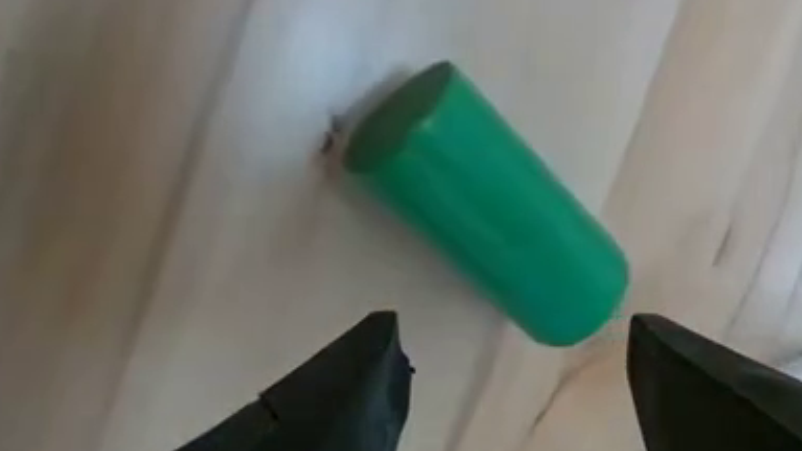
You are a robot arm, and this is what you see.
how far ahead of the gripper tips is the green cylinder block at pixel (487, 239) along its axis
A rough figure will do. 0.03 meters.
